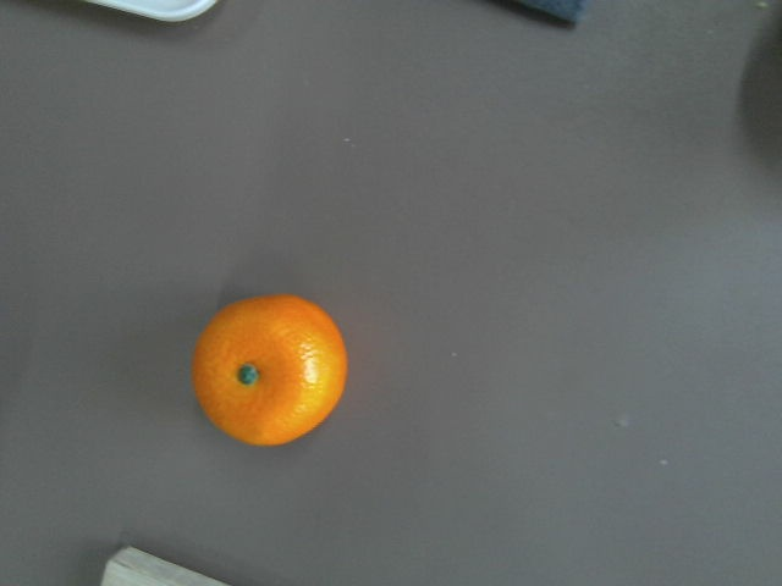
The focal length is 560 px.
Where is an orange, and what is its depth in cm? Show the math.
Position in the image: (270, 370)
Opposite edges: (192, 369), (347, 369)
Span in the image = 347 − 192 = 155 px
Real span ≈ 7.2 cm
Distance from the camera = focal length × real span / span in the image = 560 × 7.2 / 155 = 26.0 cm
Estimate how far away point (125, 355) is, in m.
0.318
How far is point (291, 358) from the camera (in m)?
0.254
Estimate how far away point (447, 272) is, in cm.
29.6
